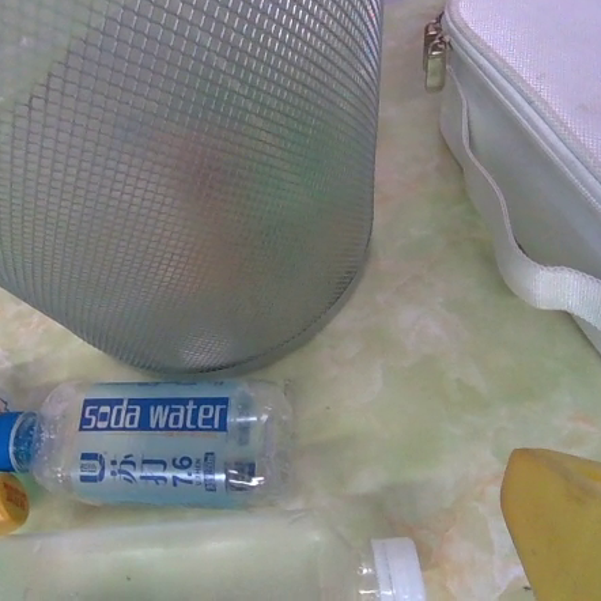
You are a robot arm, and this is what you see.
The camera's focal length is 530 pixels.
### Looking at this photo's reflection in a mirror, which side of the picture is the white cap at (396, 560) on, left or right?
left

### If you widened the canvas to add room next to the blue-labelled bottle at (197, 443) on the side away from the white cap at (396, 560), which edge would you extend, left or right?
left

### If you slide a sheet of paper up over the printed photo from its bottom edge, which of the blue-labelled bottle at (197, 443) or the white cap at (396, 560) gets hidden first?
the white cap

